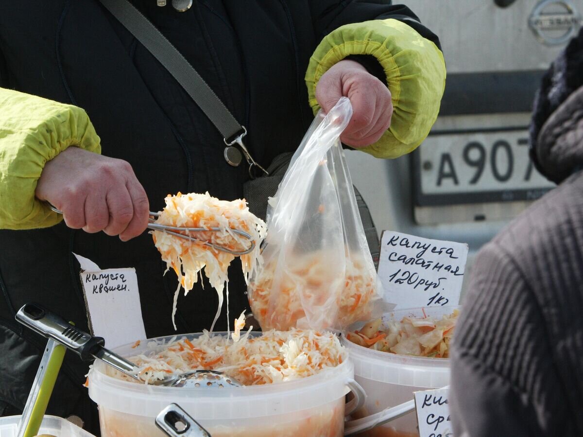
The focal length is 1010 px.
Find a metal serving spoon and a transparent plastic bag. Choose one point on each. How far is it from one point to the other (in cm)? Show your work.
Metal serving spoon: at (107, 356), depth ≈ 100.7 cm
Transparent plastic bag: at (315, 241), depth ≈ 115.7 cm
Difference in the image plane ≈ 23.8 cm
Depth difference = 115.7 - 100.7 = 15.0 cm
Distance = sqrt(difference in the image plane^2 + depth difference^2) = sqrt(23.8^2 + 15.0^2) = 28.1 cm
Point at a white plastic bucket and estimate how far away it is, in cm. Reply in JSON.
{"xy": [228, 405], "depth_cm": 93.7}
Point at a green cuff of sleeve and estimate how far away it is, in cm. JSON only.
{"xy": [400, 72], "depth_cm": 123.5}
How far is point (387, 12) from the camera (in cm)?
135.2
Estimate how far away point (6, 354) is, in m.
1.239
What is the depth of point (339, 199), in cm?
119.0
